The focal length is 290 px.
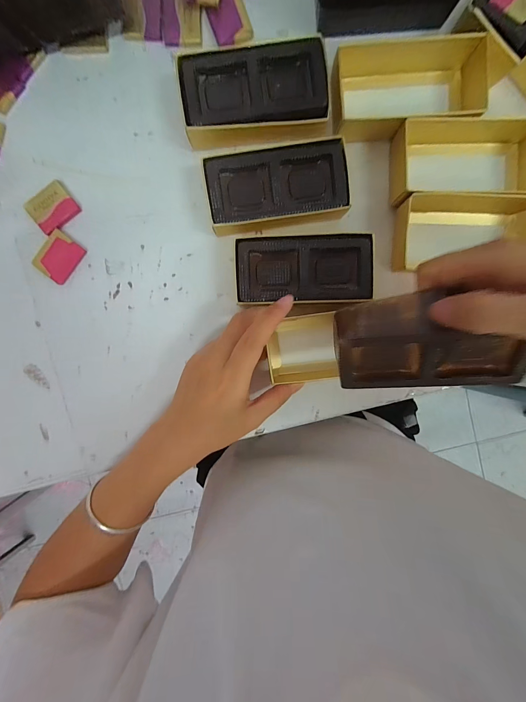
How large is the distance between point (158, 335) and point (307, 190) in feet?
0.603

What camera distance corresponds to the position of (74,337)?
0.912ft

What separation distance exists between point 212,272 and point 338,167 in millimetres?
136

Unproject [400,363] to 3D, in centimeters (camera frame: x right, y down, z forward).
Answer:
(9.0, 0.8, 19.4)

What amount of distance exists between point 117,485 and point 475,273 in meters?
0.284

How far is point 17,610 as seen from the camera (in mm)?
227

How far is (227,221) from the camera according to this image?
244 millimetres

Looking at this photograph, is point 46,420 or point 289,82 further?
point 46,420

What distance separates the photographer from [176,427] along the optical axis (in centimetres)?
23.2

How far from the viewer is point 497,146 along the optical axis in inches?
10.16

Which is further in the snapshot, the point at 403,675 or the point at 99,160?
the point at 99,160

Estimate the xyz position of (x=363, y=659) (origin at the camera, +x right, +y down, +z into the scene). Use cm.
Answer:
(5.2, 15.9, 15.2)

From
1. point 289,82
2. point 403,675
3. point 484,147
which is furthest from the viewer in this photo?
point 484,147

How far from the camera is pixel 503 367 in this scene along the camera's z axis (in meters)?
0.180

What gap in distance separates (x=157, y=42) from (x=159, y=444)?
341 millimetres

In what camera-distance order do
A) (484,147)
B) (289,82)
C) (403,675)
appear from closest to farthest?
(403,675)
(289,82)
(484,147)

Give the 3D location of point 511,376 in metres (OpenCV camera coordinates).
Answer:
(0.151, 0.016, 0.179)

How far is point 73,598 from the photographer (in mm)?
234

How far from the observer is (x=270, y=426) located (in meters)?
0.285

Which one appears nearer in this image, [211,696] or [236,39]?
[211,696]

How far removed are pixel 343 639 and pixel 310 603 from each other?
0.076ft

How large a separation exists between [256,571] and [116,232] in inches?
11.67

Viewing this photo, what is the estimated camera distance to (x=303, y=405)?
0.926 ft
